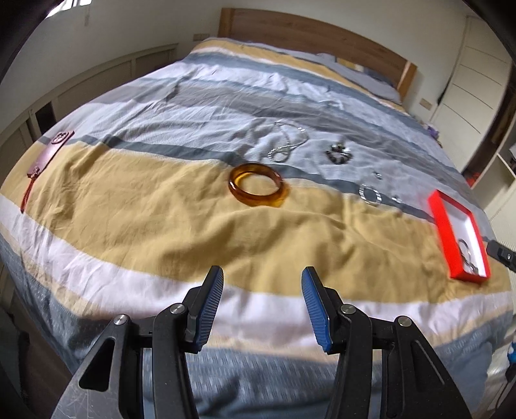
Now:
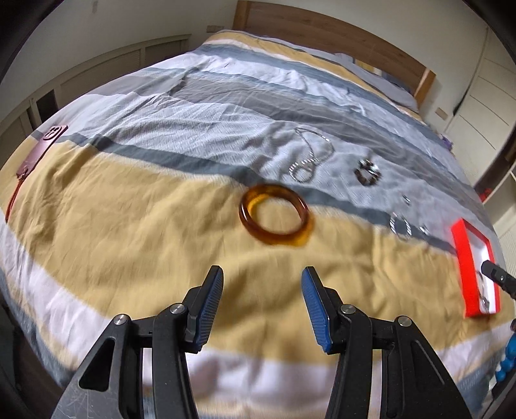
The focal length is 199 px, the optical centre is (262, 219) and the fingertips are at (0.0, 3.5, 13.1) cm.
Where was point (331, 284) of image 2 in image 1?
[302, 231]
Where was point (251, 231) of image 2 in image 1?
[238, 196]
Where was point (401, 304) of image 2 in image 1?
[371, 251]
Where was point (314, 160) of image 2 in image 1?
[290, 146]
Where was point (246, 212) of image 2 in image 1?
[233, 184]
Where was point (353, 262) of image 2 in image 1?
[322, 216]
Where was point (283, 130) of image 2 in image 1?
[264, 124]
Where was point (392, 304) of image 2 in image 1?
[361, 249]
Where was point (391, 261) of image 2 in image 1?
[361, 220]
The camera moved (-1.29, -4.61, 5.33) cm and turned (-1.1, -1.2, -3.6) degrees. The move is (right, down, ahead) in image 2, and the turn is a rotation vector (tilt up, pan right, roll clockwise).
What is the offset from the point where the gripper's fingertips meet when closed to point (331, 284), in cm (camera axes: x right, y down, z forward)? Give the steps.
Same point in image 1: (302, 231)
Lens distortion: too large to triangulate
Depth by eye ≈ 16.3 cm
Right of the camera ≈ 6.1 cm
Down from the camera ≈ 5.7 cm
Offset = (right, down, depth) − fingertips = (6.1, 5.7, 16.3) − (0.0, 3.5, 13.1) = (6.1, 2.2, 3.2) cm
Between the fingers? no
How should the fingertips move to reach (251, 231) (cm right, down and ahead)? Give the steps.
Same point in image 1: (238, 196)
Lens distortion: small
Corrected for the turn = (238, 196) rotated by (1.1, 1.2, 3.6) degrees = (244, 191)
Shift in y = 191 − 231 = -40 px
Pixels from centre = 191 − 219 = -28 px
Depth = (focal length × move down − pixels from centre × move ahead) / shift = (199 × (-4.61) − (-28) × 5.33) / (-40) = (-917.39 − (-149.24)) / (-40) = -768.15 / (-40) = 19.2 cm
Right of the camera = (x − centre x) × depth / focal length = (251 − 262) × 19.2 / 199 = -1.1 cm
Down from the camera = (y − centre y) × depth / focal length = (231 − 219) × 19.2 / 199 = 1.2 cm
Offset = (right, down, depth) − fingertips = (-1.1, 1.2, 19.2) − (0.0, 3.5, 13.1) = (-1.1, -2.3, 6.1) cm
Between the fingers? no
